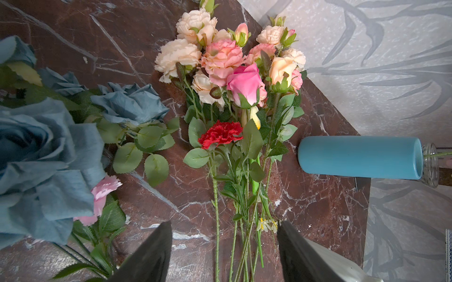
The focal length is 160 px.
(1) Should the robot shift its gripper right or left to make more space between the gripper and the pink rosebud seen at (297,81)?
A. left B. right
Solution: A. left
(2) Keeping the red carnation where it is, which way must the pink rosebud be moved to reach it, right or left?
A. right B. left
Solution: B. left
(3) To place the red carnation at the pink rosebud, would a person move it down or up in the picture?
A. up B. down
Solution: A. up
